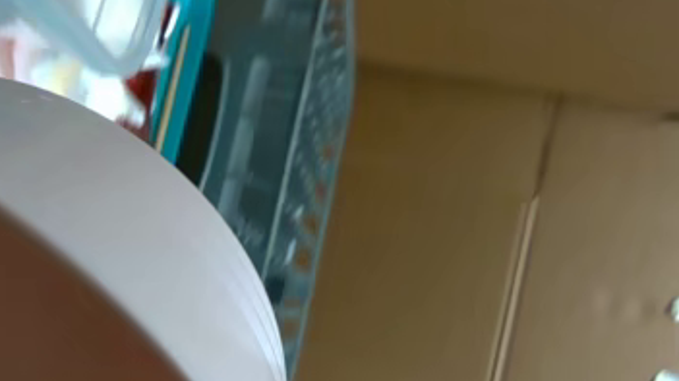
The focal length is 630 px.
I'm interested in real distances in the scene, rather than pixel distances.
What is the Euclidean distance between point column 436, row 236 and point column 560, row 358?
11.2 inches
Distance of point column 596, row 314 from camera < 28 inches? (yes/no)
No
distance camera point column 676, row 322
41.8 inches
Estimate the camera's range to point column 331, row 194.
42.6 inches
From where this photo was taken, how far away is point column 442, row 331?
42.7 inches
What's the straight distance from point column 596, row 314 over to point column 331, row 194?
19.0 inches
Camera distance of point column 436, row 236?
43.4 inches
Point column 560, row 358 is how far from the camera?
41.9 inches
